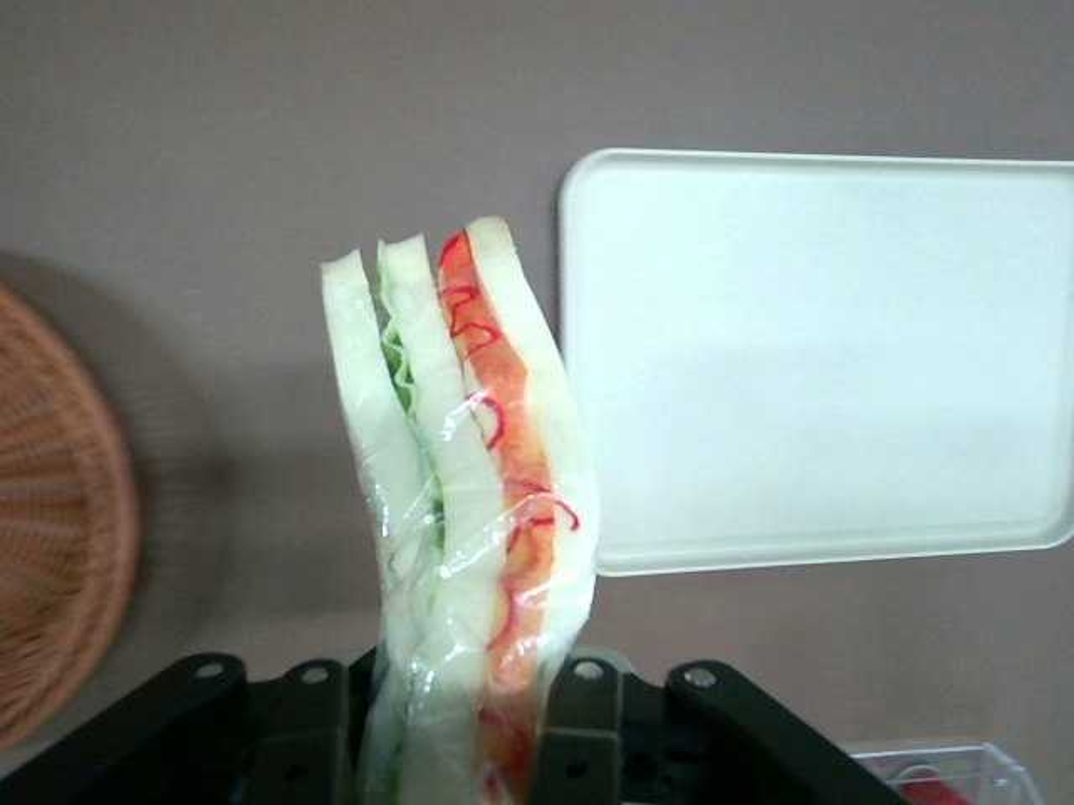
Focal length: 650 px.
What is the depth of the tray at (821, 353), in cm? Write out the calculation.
Real span ≈ 27.0 cm
Edges: (816, 156), (816, 562)
Span in the image = 562 - 156 = 406 px
Distance from the camera = focal length · real span / span in the image = 650 · 27.0 / 406 = 43.2 cm
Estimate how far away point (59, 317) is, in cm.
36.8
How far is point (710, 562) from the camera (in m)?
0.437
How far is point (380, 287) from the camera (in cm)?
16.3
